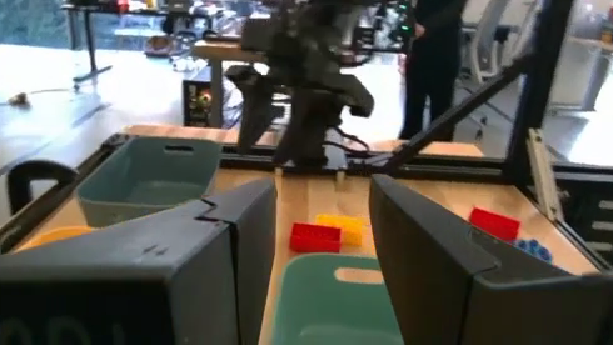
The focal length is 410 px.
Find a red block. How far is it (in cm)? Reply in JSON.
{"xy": [313, 239], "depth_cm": 50.5}
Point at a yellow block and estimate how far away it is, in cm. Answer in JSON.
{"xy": [349, 224], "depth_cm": 54.9}
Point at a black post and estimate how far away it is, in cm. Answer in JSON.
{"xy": [541, 75], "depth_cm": 64.3}
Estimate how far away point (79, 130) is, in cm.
275.3
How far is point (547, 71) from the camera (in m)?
0.640
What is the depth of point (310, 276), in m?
0.377
